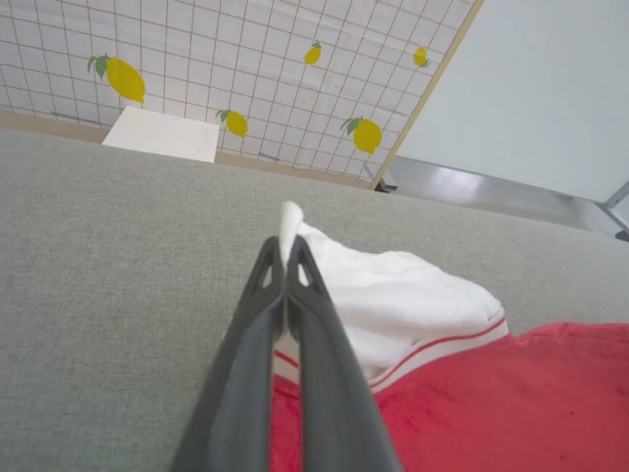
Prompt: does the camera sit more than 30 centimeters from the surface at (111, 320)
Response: No

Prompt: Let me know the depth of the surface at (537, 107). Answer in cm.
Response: Around 106.7 centimeters

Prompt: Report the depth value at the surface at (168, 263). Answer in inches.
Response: Around 7.8 inches

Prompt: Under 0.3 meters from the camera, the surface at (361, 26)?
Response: No

